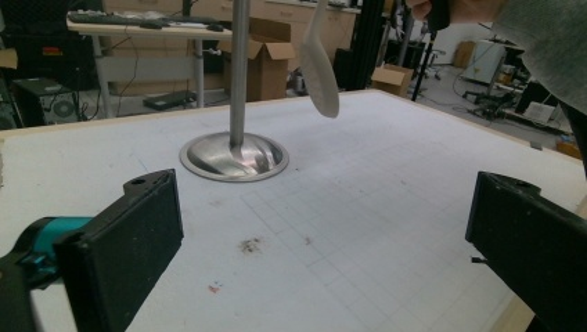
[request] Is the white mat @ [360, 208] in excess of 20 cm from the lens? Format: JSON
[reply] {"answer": true}
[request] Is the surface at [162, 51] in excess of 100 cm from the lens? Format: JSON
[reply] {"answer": true}
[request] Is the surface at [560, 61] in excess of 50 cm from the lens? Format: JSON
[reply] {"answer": false}
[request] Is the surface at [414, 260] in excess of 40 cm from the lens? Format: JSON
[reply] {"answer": false}
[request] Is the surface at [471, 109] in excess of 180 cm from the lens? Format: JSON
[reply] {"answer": true}
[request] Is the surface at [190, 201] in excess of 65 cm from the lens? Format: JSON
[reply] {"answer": false}
